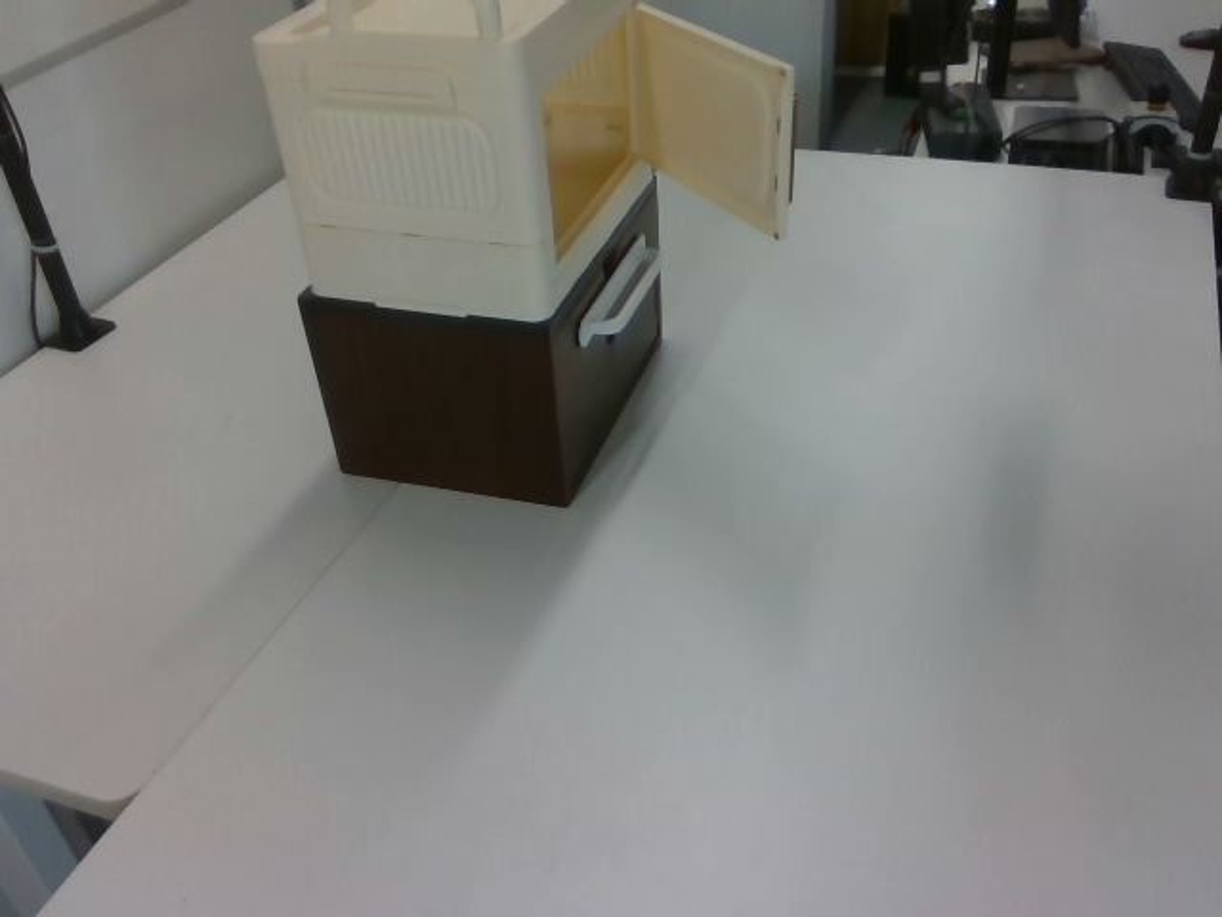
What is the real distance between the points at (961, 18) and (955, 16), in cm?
8.5
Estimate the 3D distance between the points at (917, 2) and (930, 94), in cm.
8.7
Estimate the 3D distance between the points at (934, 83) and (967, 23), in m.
0.10
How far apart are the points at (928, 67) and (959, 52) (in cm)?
12.0
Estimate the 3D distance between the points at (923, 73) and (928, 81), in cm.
0.9
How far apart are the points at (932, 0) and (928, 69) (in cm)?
6.2
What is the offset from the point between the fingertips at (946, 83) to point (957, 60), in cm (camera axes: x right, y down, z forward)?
1.8, -3.0, 2.6
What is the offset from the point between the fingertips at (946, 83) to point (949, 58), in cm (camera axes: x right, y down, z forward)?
1.2, -3.2, 2.8
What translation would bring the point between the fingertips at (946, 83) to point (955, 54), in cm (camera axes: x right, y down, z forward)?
1.6, -3.4, 2.3
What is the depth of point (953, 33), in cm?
99.3
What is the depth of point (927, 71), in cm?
100.6
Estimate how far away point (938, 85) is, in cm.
101.2
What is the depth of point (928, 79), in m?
1.01
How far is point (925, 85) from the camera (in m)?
1.02
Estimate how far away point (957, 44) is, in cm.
108.2
